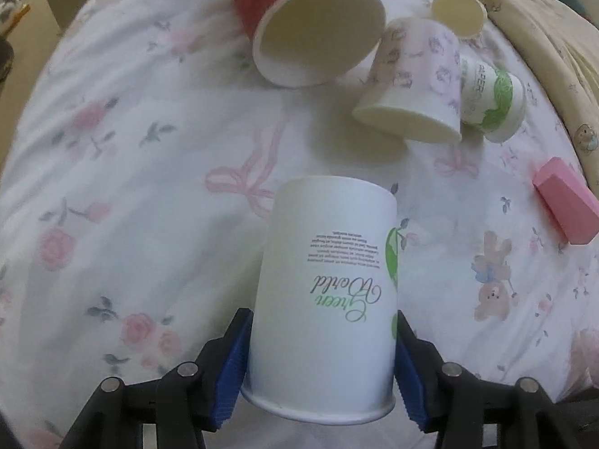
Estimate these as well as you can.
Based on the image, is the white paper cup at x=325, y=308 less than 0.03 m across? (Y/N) N
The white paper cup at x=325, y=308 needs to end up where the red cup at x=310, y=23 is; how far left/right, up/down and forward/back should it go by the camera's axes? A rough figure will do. 0.01 m to the left / 0.15 m up / 0.04 m forward
